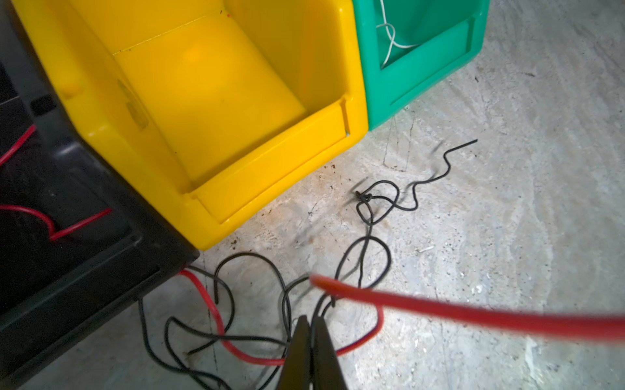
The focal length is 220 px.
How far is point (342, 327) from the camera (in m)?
0.136
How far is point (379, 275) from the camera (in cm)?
14.7
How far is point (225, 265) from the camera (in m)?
0.139
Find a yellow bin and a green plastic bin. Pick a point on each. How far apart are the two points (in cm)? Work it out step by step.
Yellow bin: at (211, 94), depth ≈ 16.8 cm
Green plastic bin: at (459, 29), depth ≈ 15.4 cm
Offset across the image ≈ 18.4 cm
Depth offset = 16.8 − 15.4 = 1.4 cm
Total distance = √(offset across the image² + depth offset²) = √(18.4² + 1.4²) = 18.5 cm
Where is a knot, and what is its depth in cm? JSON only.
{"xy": [363, 197], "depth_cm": 15.9}
